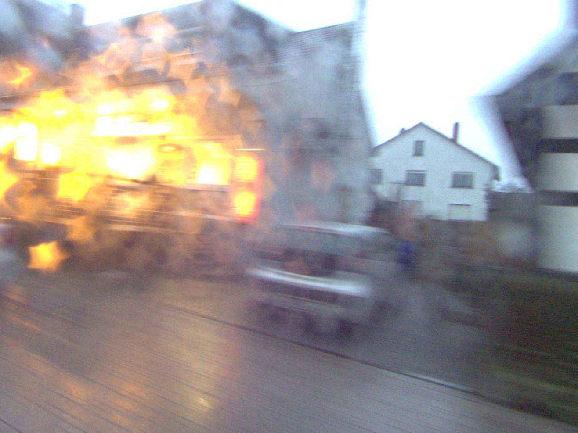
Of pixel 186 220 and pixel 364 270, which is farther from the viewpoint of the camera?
pixel 186 220

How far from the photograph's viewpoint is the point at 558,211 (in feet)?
19.9

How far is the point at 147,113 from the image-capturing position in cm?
1130

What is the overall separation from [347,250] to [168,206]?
4.59 metres

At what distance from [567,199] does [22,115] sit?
47.2 feet

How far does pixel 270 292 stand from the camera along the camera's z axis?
597 centimetres

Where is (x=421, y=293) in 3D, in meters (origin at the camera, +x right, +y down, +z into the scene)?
(2.95, 1.68, 10.07)

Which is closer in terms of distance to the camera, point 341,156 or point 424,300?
point 424,300

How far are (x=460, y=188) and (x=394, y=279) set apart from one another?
35631 mm

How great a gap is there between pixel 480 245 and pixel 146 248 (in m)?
7.58

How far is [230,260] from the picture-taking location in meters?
9.79

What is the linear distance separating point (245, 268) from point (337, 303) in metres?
4.37

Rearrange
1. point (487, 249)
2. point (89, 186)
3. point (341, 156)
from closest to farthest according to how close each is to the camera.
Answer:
point (89, 186) < point (487, 249) < point (341, 156)

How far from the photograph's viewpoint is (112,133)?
11844mm

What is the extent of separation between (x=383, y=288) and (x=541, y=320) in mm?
2196

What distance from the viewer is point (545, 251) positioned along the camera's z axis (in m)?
6.11

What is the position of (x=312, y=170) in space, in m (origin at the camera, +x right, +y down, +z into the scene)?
(0.62, -1.22, 12.21)

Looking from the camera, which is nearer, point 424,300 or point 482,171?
point 424,300

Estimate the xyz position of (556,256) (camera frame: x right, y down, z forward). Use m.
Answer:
(3.48, 0.51, 6.06)

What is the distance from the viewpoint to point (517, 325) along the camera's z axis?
418 centimetres

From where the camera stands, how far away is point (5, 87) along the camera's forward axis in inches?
591

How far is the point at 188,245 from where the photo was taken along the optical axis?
9.26 metres

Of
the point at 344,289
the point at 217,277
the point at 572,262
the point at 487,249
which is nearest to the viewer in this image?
the point at 344,289
